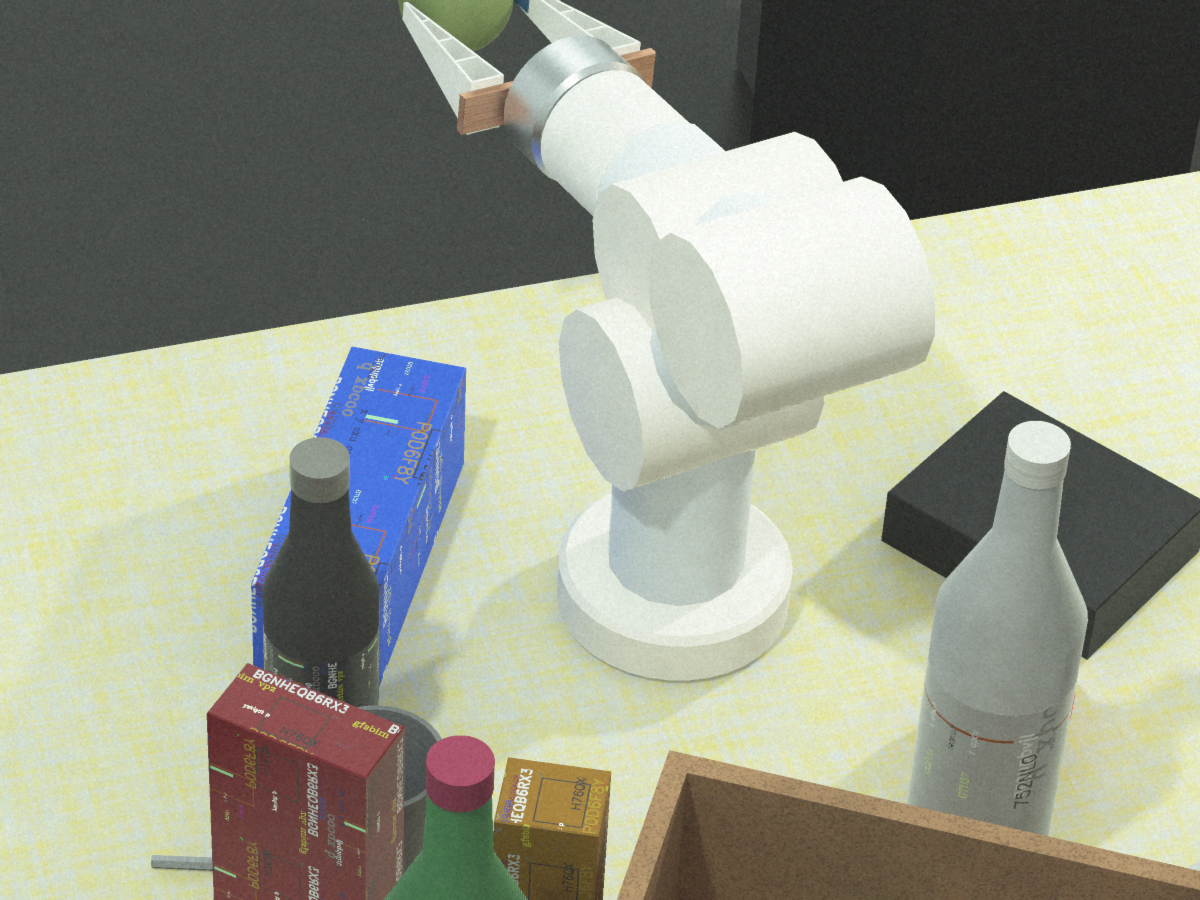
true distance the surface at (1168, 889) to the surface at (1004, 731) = 0.14 m
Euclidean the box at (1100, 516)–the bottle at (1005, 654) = 0.31 m
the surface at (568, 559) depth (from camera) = 2.17 m
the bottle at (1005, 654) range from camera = 1.91 m
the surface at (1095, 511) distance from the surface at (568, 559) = 0.30 m
